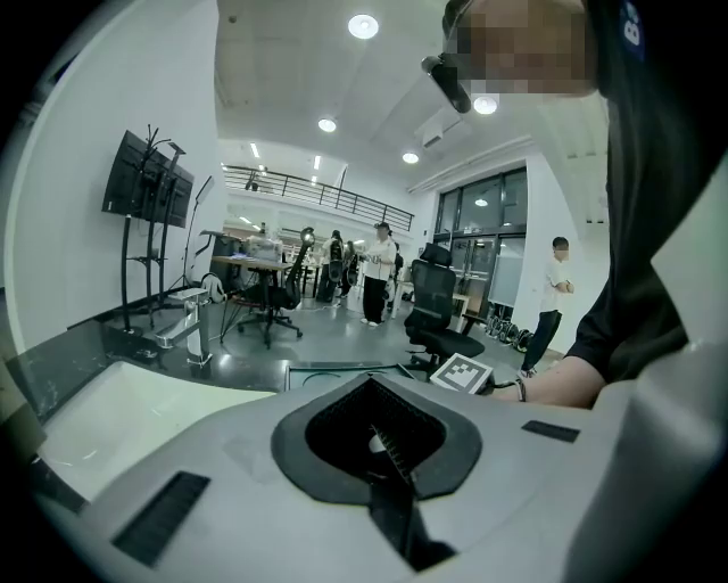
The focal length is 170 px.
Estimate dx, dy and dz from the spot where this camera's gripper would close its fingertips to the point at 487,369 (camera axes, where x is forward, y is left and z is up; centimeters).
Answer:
(8.4, -15.5, -5.3)

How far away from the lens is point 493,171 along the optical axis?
11.786 feet

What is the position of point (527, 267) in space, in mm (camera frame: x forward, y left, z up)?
(2844, -3373, 510)

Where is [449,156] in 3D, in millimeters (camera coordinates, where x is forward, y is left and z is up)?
(4382, -2649, 4326)

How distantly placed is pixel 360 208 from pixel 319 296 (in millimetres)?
3888

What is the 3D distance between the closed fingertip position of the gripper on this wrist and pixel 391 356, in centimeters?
173.1

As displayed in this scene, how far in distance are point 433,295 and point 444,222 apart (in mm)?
5279

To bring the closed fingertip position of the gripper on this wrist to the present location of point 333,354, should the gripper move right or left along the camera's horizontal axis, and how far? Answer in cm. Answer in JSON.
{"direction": "left", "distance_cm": 31.9}

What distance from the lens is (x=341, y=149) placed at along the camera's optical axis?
189.43 inches

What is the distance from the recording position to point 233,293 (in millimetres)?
2238

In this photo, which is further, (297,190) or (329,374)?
(297,190)

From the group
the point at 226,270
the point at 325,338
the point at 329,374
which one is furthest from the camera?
the point at 226,270

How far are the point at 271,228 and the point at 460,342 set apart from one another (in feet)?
19.533

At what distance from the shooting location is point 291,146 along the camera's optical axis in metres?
4.420

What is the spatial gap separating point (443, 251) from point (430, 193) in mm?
5550

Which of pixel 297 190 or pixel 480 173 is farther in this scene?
pixel 297 190

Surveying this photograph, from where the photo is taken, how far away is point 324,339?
1792 millimetres

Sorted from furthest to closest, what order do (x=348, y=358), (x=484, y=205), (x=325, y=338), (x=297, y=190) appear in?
1. (x=297, y=190)
2. (x=484, y=205)
3. (x=325, y=338)
4. (x=348, y=358)

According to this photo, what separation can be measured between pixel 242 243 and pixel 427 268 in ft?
8.921

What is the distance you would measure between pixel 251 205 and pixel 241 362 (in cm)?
575.5

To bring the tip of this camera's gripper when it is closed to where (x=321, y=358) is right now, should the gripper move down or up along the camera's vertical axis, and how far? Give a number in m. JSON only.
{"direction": "down", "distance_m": 0.537}

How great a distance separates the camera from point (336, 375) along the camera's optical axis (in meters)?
0.295

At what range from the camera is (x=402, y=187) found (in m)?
6.185

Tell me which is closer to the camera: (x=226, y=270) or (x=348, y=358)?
(x=348, y=358)

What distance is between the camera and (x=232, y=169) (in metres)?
4.040

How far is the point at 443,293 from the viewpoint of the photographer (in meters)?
1.473

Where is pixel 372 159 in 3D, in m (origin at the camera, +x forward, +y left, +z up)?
(5.211, -0.185, 4.628)
